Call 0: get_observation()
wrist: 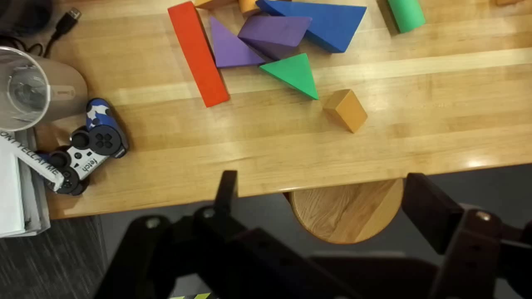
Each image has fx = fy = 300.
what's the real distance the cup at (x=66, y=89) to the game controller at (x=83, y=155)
0.105m.
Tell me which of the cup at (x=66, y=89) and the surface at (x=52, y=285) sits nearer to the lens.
The cup at (x=66, y=89).
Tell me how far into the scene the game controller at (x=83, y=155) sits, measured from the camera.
0.453m.
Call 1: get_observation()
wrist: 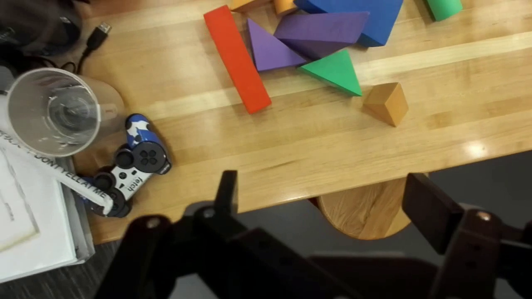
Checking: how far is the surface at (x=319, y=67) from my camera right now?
0.443m.
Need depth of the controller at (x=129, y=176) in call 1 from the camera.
0.435m.
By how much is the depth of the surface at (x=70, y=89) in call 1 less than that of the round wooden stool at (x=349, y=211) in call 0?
0.505m.
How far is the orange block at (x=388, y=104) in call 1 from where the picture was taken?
0.432m.
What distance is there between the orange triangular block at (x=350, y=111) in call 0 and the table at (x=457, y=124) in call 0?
0.220m.
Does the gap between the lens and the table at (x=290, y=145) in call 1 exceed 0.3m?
Yes.
